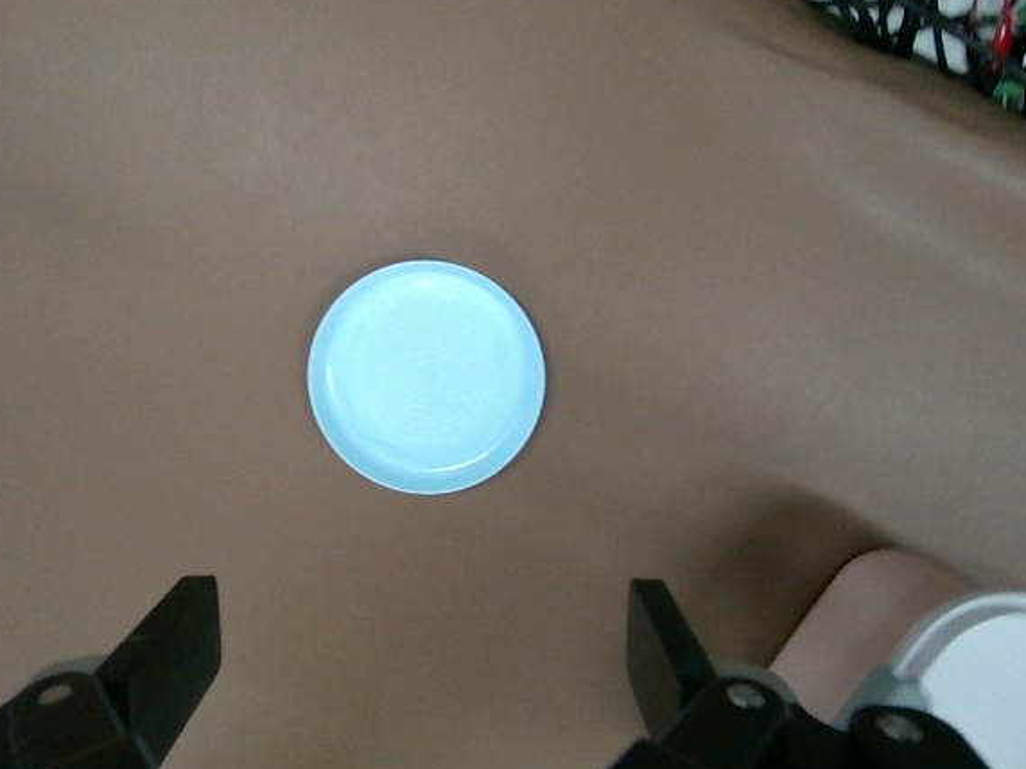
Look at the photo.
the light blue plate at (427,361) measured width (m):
0.187
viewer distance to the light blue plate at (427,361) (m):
0.556
